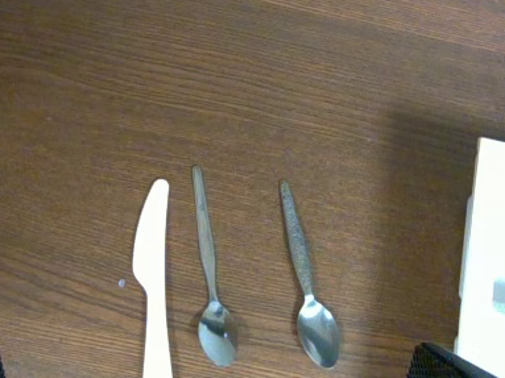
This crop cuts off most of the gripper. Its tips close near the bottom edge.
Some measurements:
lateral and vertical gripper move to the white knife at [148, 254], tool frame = left by 4.3 cm; down by 8.5 cm
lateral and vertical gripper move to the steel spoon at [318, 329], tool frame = right by 7.6 cm; down by 12.8 cm
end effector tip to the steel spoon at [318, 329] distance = 22.1 cm
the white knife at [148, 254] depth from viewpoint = 30.4 cm
